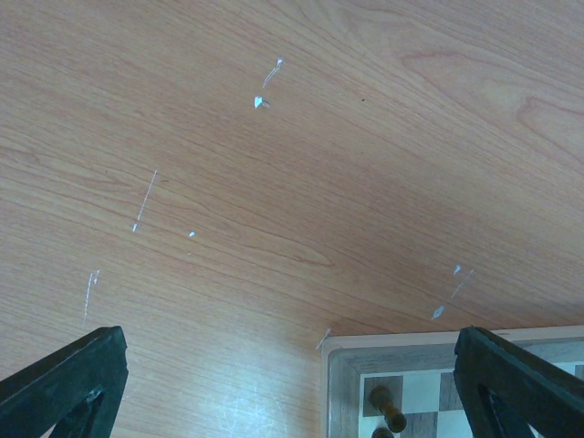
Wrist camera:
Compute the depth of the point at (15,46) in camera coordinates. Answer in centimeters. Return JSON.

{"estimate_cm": 23.3}

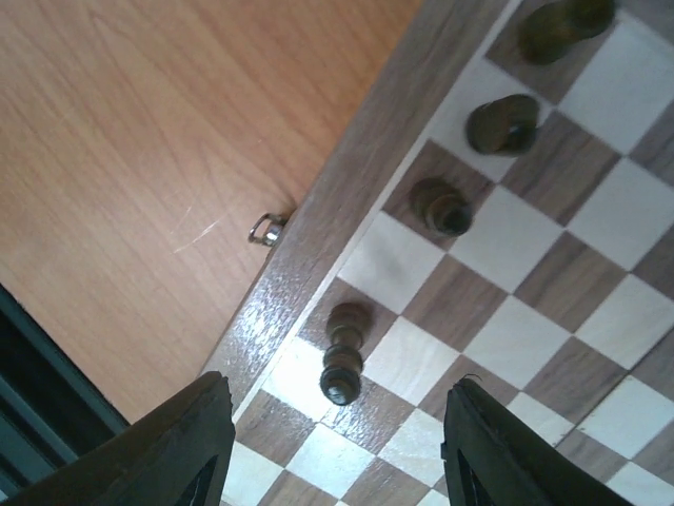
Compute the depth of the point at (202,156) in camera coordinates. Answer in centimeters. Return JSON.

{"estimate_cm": 17.6}

